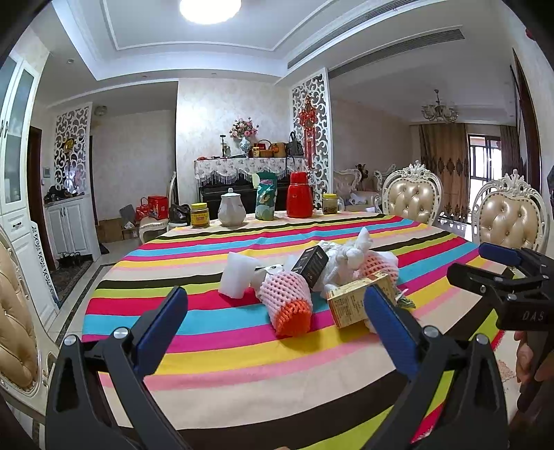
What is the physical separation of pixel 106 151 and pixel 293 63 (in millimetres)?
3557

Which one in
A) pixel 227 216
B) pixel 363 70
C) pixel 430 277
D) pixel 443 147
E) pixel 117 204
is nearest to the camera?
pixel 430 277

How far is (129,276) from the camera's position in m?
0.452

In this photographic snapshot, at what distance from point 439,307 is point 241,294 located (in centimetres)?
38.9

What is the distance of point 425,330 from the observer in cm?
6.4

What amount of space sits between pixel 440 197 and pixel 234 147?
260.8 cm

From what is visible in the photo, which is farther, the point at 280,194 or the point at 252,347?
the point at 280,194

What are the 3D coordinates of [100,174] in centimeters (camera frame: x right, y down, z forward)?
(-331.5, -101.2, 290.5)

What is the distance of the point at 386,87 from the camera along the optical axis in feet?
8.654

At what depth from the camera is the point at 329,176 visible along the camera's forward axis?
2.677 meters

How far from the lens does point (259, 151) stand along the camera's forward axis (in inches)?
110.32

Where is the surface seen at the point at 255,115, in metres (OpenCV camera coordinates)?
(-0.324, -1.695, 2.890)

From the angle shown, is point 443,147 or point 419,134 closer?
point 443,147

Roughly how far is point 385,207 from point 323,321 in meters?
1.489

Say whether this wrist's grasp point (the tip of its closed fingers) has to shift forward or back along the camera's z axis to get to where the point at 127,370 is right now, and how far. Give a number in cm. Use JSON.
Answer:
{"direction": "back", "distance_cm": 8.5}

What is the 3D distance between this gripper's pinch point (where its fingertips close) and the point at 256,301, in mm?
278

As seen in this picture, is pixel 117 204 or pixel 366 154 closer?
pixel 117 204

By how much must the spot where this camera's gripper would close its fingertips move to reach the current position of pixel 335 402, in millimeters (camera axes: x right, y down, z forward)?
(65, 157, 38)

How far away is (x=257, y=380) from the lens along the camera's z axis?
20.7cm

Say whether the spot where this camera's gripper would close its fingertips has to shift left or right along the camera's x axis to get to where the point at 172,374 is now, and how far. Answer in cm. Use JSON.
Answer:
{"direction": "left", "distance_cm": 13.3}

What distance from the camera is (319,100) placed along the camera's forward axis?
2509mm

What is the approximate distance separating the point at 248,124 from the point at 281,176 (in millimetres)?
882

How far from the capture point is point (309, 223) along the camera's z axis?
3.189 feet

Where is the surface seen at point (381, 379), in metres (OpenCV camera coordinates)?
(0.128, 0.185, 0.187)

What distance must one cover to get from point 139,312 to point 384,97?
14.727 ft

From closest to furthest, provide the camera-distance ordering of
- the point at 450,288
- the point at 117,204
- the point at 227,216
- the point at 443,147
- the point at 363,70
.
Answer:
the point at 450,288, the point at 227,216, the point at 363,70, the point at 117,204, the point at 443,147

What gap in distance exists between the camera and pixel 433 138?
4.115m
